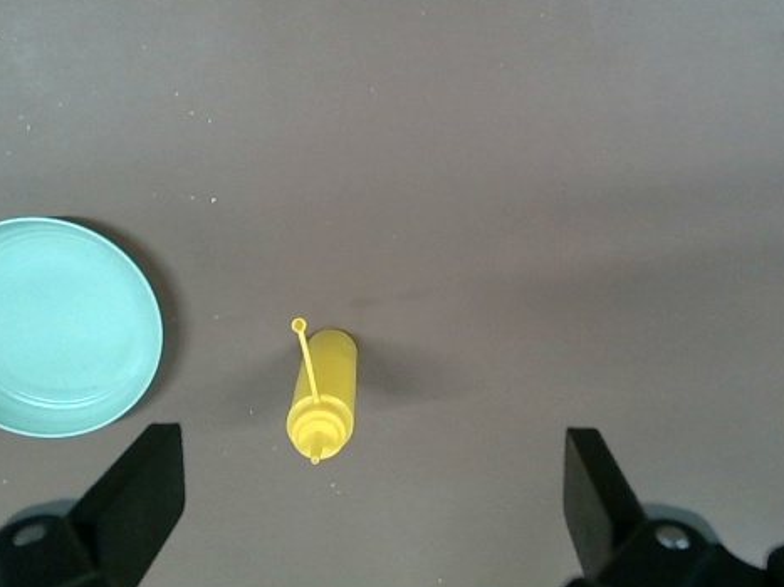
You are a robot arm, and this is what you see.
Input: need to line the fingers up with the yellow bottle @ <323, 391>, which way, left or right?
Output: Hmm, left.
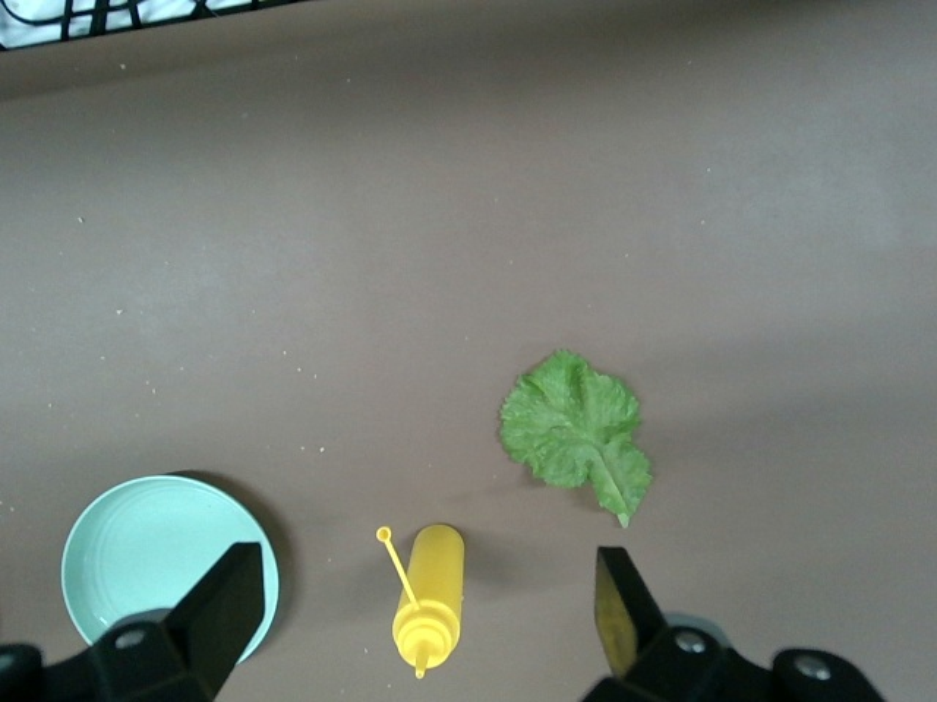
Input: need to line the fingers up with the lettuce @ <576, 433>, which way, left or right?
Output: Hmm, right.
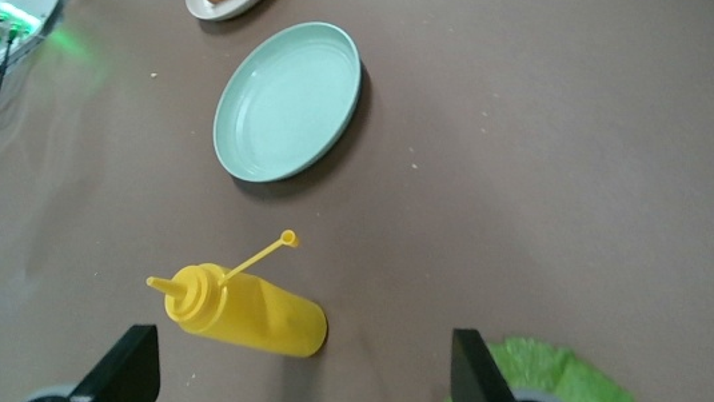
Input: need to line the fingers up with the leaf @ <567, 385>, which way, left or right?
Output: Hmm, right.
